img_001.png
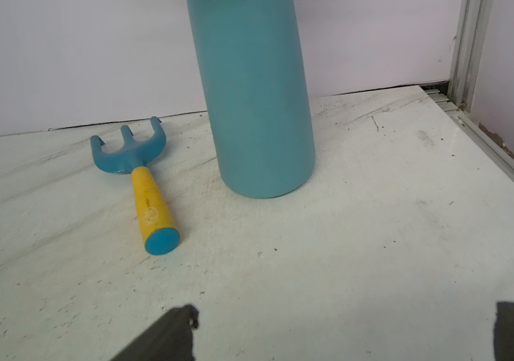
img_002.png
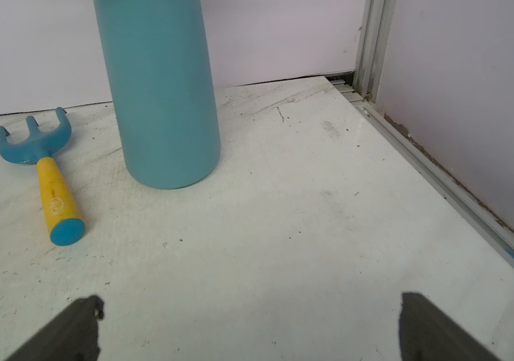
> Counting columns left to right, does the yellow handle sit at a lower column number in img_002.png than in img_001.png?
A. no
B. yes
B.
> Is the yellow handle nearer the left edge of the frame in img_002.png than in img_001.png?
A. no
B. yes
B.
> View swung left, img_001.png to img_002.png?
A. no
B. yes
A.
